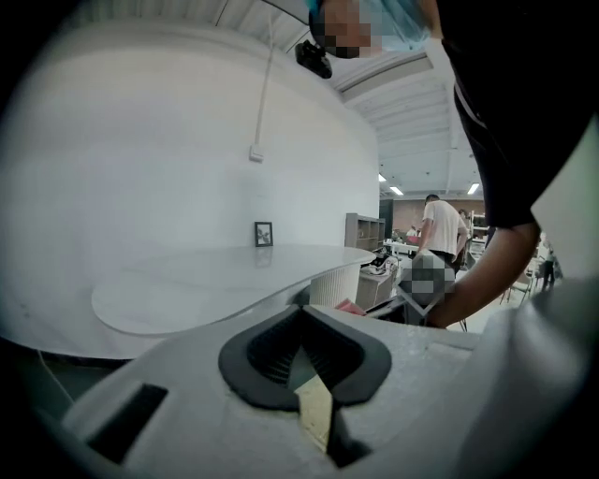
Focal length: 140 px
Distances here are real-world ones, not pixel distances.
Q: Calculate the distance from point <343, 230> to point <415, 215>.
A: about 476 centimeters
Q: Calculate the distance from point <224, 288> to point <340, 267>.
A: about 43 centimeters
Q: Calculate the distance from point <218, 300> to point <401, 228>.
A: about 592 centimeters
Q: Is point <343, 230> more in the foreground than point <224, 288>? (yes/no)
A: no
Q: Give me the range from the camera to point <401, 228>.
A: about 457 centimeters
